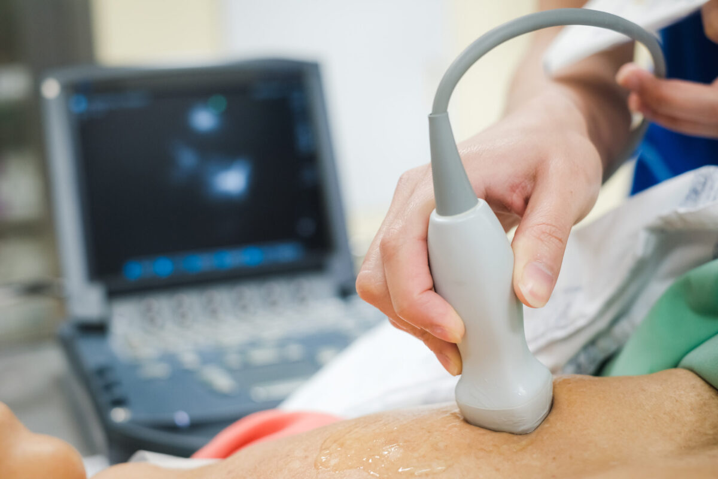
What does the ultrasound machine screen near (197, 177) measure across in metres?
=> ~0.222 m
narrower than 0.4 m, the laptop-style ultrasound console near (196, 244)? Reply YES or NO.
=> YES
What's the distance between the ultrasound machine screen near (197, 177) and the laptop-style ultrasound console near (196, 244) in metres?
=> ~0.061 m
